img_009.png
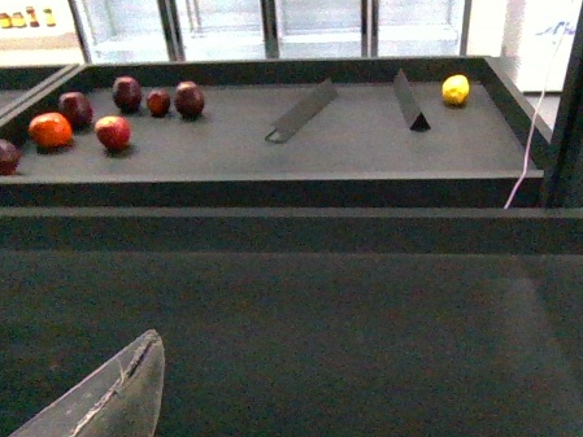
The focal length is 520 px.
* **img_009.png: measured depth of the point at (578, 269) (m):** 0.74
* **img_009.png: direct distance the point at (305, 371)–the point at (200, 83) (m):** 1.16
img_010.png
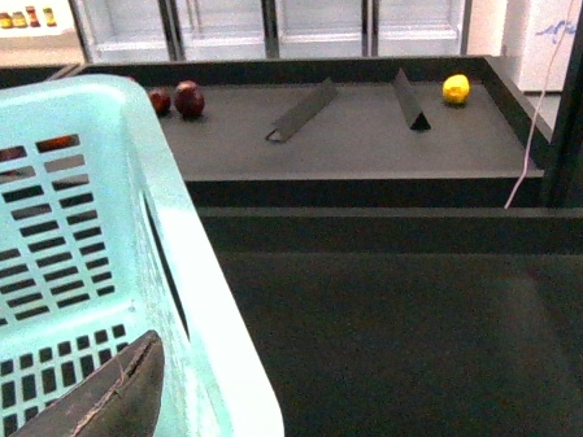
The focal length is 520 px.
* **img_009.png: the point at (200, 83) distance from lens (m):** 1.57
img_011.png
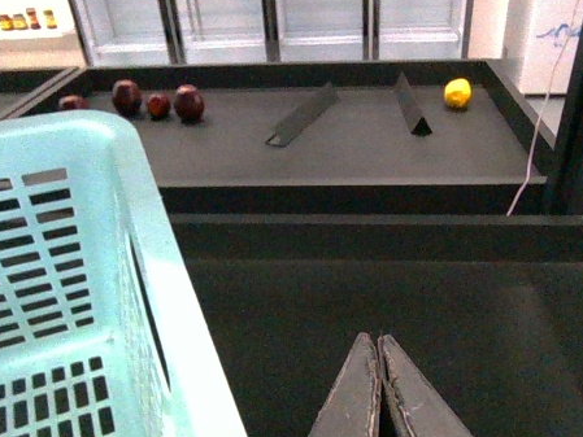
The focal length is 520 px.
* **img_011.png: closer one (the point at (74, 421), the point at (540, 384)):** point at (74, 421)
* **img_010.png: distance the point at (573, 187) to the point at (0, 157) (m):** 0.74
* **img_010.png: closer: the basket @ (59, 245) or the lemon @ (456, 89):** basket
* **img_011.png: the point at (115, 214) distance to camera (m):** 0.34
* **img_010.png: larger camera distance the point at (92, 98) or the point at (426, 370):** point at (426, 370)
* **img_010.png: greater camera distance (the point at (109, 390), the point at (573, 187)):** point at (573, 187)
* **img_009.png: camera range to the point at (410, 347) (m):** 0.63
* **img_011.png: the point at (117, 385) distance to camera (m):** 0.39
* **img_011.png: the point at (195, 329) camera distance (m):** 0.21
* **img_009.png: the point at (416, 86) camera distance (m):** 1.47
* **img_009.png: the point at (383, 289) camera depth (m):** 0.73
